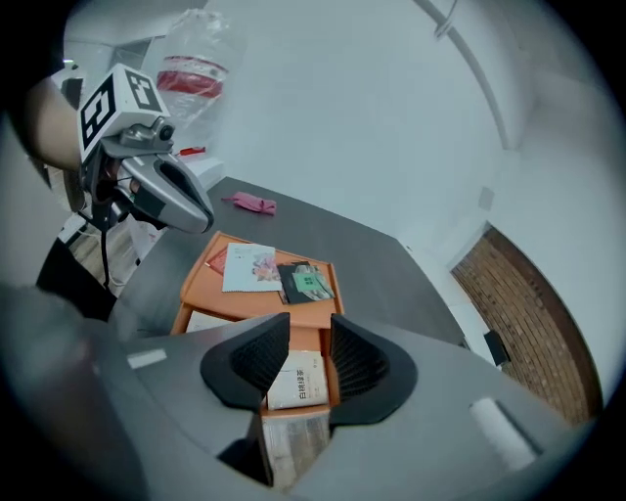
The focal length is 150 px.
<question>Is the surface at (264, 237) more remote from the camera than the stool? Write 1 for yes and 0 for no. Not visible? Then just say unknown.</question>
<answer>unknown</answer>
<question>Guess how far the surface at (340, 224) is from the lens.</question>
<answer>735 mm</answer>
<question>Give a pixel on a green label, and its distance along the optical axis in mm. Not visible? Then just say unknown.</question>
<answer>(304, 282), 244 mm</answer>
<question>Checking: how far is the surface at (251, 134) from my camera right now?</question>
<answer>518 mm</answer>
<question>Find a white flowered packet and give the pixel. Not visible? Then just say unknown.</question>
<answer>(248, 266)</answer>
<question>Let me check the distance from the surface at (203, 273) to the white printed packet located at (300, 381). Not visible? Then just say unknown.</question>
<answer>209 mm</answer>
